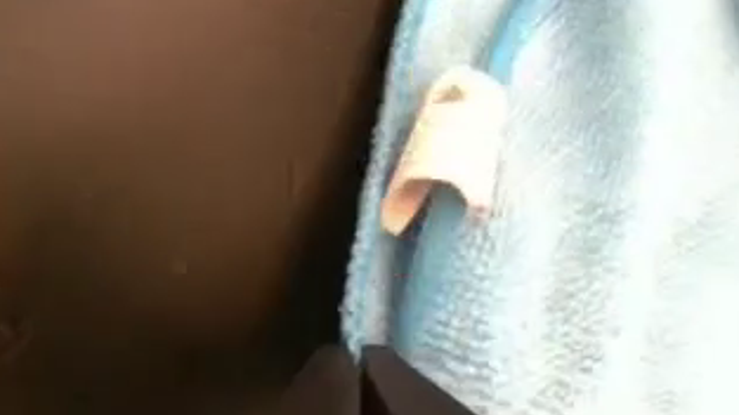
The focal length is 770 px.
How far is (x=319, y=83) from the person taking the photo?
122 millimetres

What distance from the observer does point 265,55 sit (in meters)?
0.118

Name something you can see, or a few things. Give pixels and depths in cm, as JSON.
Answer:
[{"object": "small pale tag", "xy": [447, 152], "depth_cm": 12.1}]

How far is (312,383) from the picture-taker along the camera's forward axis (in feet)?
0.294

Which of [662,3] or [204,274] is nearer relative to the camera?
[204,274]

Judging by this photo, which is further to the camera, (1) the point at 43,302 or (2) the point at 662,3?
(2) the point at 662,3

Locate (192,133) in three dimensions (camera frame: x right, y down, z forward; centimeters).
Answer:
(-2.7, -1.1, 11.3)

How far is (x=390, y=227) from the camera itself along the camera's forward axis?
0.120m

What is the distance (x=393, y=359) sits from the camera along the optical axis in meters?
0.098

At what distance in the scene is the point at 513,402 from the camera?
127mm

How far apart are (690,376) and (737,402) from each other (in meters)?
0.014

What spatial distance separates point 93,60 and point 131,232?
25mm

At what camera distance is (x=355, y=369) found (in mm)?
96

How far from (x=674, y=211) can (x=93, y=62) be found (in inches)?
4.21

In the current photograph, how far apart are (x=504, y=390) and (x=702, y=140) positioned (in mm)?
65

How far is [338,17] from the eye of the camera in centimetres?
12.4

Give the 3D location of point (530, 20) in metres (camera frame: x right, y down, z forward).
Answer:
(0.027, -0.032, 0.135)
